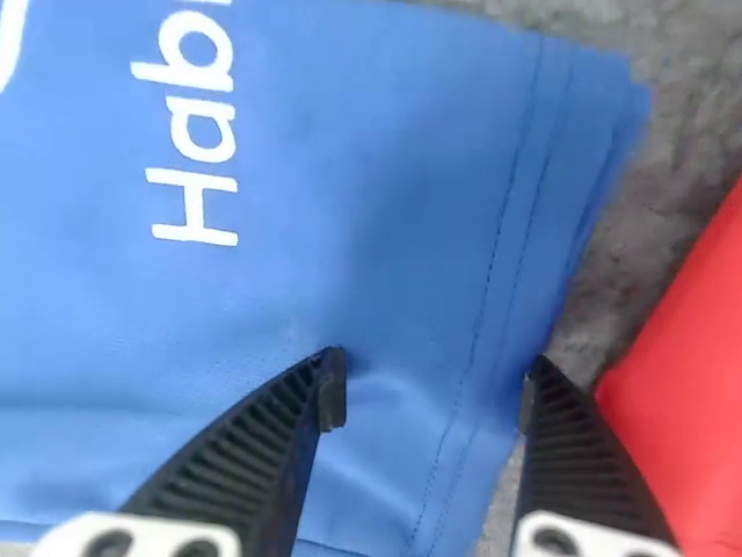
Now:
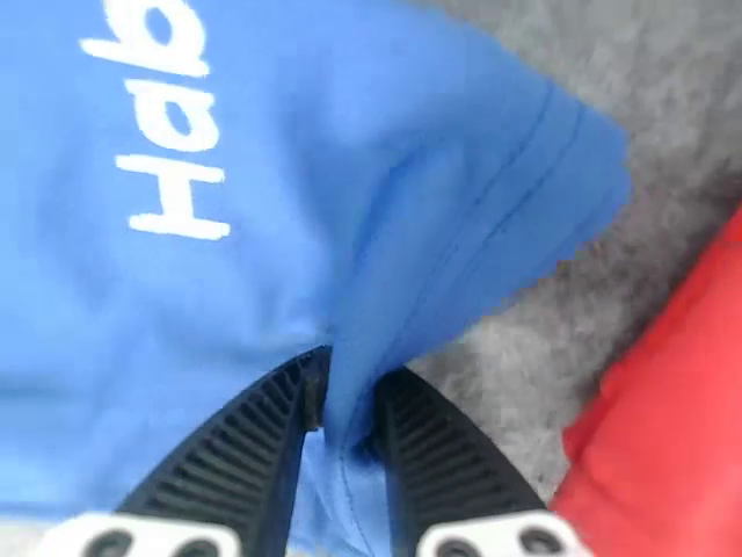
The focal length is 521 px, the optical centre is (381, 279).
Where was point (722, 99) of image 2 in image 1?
[694, 117]
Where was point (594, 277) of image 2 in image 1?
[586, 286]
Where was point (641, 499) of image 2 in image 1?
hidden
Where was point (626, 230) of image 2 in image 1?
[614, 240]
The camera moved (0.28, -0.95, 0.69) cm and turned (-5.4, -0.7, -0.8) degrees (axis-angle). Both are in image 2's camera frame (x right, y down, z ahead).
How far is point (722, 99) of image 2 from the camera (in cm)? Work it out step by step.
In image 1: (694, 117)
Lens distortion: small
Corrected for the turn = (694, 117) rotated by (5.4, 0.7, 0.8) degrees = (716, 65)
Shift in y = 65 - 99 = -34 px
Pixels from centre = 65 - 279 = -214 px
Depth = (focal length * move down - pixels from centre * move ahead) / shift = (521 * (-0.95) - (-214) * 0.69) / (-34) = (-494.95 - (-147.66)) / (-34) = -347.29 / (-34) = 10.2 cm
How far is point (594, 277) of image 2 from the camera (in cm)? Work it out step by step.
In image 1: (586, 286)
Lens distortion: small
Corrected for the turn = (586, 286) rotated by (5.4, 0.7, 0.8) degrees = (594, 240)
Shift in y = 240 - 277 = -37 px
Pixels from centre = 240 - 279 = -39 px
Depth = (focal length * move down - pixels from centre * move ahead) / shift = (521 * (-0.95) - (-39) * 0.69) / (-37) = (-494.95 - (-26.91)) / (-37) = -468.04 / (-37) = 12.6 cm
